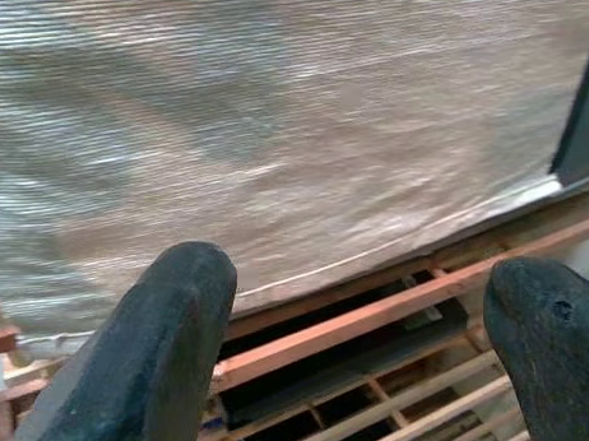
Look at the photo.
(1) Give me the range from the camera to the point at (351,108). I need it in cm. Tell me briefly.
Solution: Approximately 23.0 centimetres.
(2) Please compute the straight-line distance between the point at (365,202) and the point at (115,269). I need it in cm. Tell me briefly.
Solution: Roughly 12.8 centimetres.
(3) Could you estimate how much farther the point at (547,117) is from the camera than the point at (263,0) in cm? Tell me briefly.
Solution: About 12.0 centimetres.
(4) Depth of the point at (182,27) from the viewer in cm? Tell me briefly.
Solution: The point at (182,27) sits about 17.9 centimetres away.
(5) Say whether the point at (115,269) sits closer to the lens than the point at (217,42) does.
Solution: No
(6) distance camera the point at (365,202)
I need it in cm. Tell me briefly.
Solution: I'd estimate 26.8 centimetres.
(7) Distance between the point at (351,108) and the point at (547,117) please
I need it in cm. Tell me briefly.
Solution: I get 15.3 centimetres.
